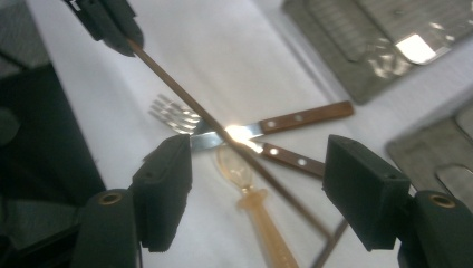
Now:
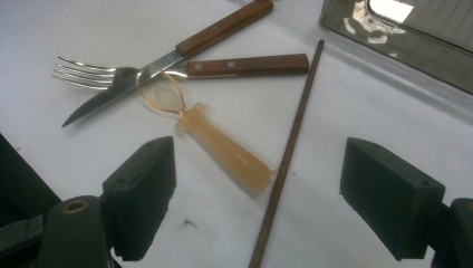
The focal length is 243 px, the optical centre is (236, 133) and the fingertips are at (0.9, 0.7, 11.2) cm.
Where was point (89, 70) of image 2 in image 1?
[177, 112]
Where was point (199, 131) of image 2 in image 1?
[255, 212]
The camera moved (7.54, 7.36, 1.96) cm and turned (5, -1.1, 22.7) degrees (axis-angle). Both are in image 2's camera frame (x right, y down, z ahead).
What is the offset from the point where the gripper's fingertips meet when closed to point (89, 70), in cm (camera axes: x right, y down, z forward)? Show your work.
Same point in image 1: (177, 112)
Lens distortion: small
Without the rotation = (177, 112) rotated by (-5, 1.1, -22.7) degrees = (182, 156)
Disparity in x = 182 - 89 = 93 px
Pixels from centre = 182 - 236 = -54 px
Depth = (focal length × move right - pixels from centre × move ahead) / disparity = (243 × 7.54 - (-54) × 1.96) / 93 = (1832.22 - (-105.84)) / 93 = 1938.06 / 93 = 20.8 cm
Right of the camera = (x - centre x) × depth / focal length = (89 - 236) × 20.8 / 243 = -12.6 cm
Down from the camera = (y - centre y) × depth / focal length = (70 - 133) × 20.8 / 243 = -5.4 cm
From the fingertips = (right, down, depth) - fingertips = (-12.6, -5.4, 20.8) - (0.9, 0.7, 11.2) = (-13.5, -6.1, 9.6) cm
Between the fingers? no
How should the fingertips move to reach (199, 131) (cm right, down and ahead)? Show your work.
Same point in image 1: (255, 212)
Lens distortion: small
Without the rotation = (255, 212) rotated by (-5, 1.1, -22.7) degrees = (295, 221)
Disparity in x = 295 - 199 = 96 px
Pixels from centre = 295 - 236 = 59 px
Depth = (focal length × move right - pixels from centre × move ahead) / disparity = (243 × 7.54 - 59 × 1.96) / 96 = (1832.22 - 115.64) / 96 = 1716.58 / 96 = 17.9 cm
Right of the camera = (x - centre x) × depth / focal length = (199 - 236) × 17.9 / 243 = -2.7 cm
Down from the camera = (y - centre y) × depth / focal length = (131 - 133) × 17.9 / 243 = -0.1 cm
From the fingertips = (right, down, depth) - fingertips = (-2.7, -0.1, 17.9) - (0.9, 0.7, 11.2) = (-3.6, -0.8, 6.7) cm
Between the fingers? no
